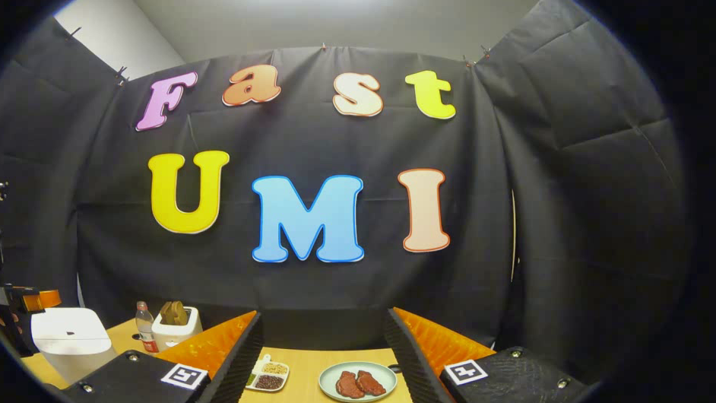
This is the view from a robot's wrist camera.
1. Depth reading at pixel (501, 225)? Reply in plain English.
Maybe 777 mm.
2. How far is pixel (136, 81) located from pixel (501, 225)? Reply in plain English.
My estimate is 1899 mm.
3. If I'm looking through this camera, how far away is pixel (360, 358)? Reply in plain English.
Depth: 635 mm.
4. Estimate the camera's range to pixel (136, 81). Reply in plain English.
About 755 mm.
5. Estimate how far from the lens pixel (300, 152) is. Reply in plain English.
Close to 826 mm.
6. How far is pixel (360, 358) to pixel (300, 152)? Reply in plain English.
I get 815 mm.
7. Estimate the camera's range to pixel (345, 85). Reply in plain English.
Pixel (345, 85) sits about 901 mm away.
